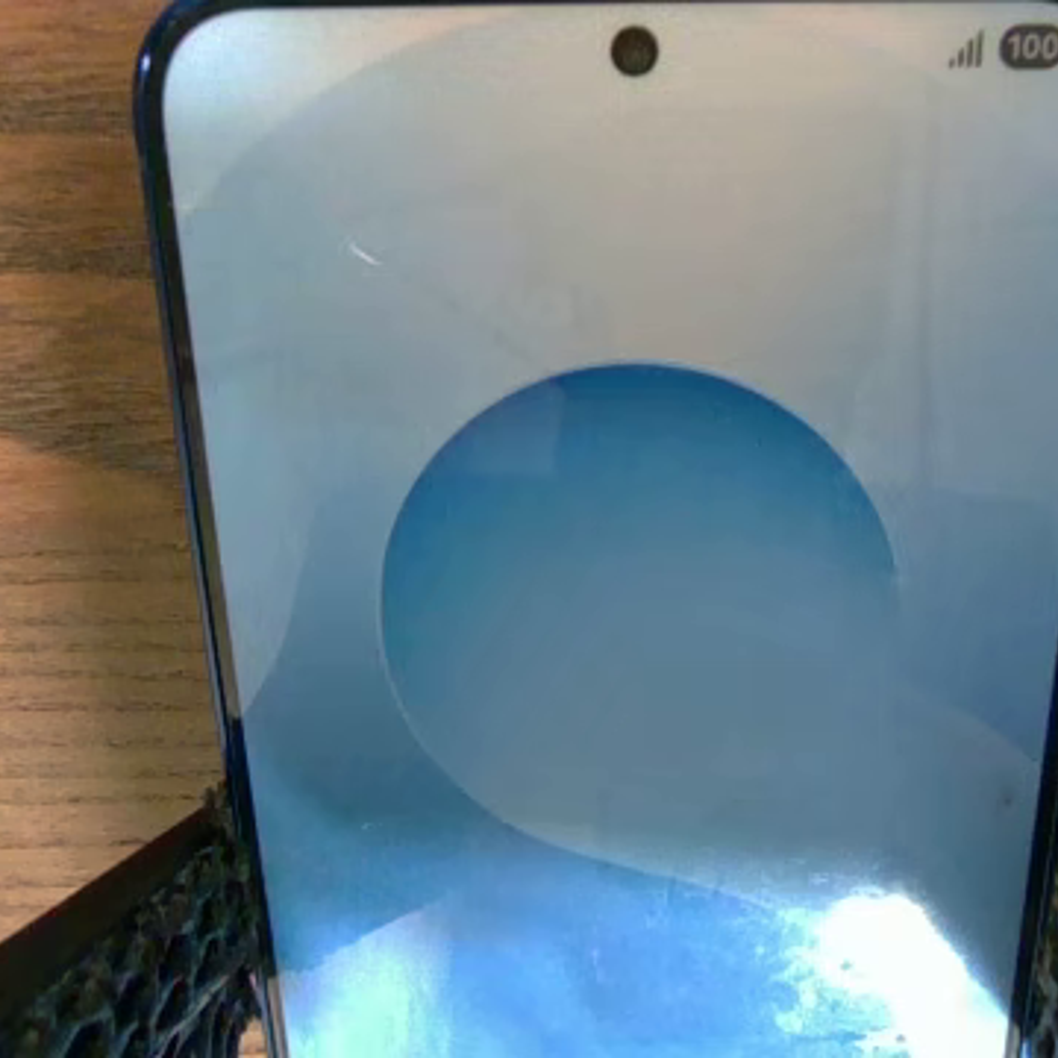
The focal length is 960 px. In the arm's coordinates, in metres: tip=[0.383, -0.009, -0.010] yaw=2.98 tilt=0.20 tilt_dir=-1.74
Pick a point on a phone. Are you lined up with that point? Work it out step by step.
Phone: pixel (648, 277)
Spot straight below the gripper: (641, 867)
Gap right in the image ~ 0.000 m
Gap up in the image ~ 0.057 m
Image right, in the arm's axes = (cos(yaw), sin(yaw)) = (cos(2.98), sin(2.98)) = (-0.987, 0.161)
Image up, in the arm's axes = (-sin(yaw), cos(yaw)) = (-0.161, -0.987)
Move = gap right * image right + gap up * image up = 0.000 * (-0.987, 0.161) + 0.057 * (-0.161, -0.987) = (-0.009, -0.056) m
New position = tip + move = (0.383, -0.009) + (-0.009, -0.056) = (0.374, -0.065) m
Distance to move = sqrt((-0.009)**2 + (-0.056)**2) = 0.057 m
Lined up (within 0.02 m)? 0.057 >= 0.02, so no
